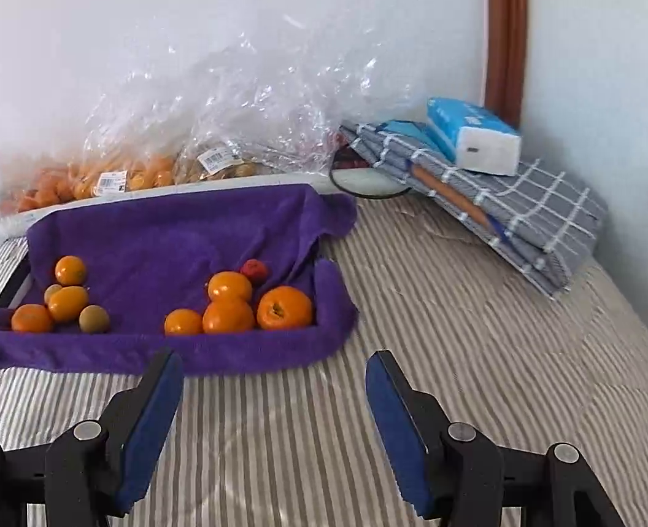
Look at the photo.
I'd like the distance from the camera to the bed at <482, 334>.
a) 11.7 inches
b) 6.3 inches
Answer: a
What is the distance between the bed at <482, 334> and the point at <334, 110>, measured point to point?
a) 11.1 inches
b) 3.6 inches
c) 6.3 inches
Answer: a
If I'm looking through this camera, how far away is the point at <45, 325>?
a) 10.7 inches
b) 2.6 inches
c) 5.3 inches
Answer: a
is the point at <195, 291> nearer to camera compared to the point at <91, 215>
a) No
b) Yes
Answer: b
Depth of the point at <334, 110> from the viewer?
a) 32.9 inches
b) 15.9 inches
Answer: b
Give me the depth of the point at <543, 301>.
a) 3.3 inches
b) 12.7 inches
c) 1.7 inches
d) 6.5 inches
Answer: b
